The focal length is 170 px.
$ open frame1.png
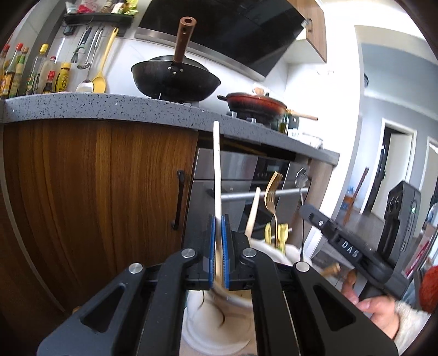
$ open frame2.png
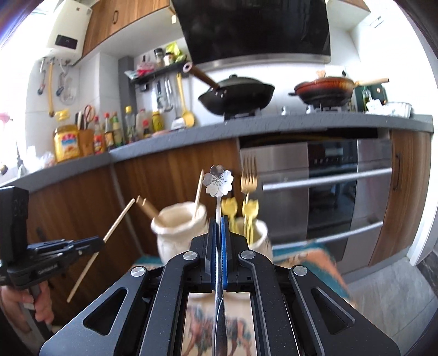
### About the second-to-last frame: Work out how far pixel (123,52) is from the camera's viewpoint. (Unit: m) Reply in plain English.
I'd say 0.558m.

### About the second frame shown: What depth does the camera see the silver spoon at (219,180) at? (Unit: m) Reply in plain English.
Somewhere near 0.141m.

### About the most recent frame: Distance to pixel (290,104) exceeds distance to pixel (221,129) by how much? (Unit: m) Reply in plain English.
by 0.456m

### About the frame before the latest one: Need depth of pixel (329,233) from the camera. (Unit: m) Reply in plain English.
That's 0.142m.

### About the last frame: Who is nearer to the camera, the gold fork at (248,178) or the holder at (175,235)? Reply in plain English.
The holder.

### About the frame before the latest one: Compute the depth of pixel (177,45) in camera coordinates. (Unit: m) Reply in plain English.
Approximately 0.296m.

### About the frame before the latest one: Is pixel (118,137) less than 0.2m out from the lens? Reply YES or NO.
NO

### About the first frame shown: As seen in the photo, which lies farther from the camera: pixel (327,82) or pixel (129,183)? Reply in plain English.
Pixel (327,82), by depth.

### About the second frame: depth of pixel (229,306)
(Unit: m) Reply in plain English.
Around 0.217m.

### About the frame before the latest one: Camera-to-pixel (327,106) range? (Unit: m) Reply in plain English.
Pixel (327,106) sits about 0.948m away.

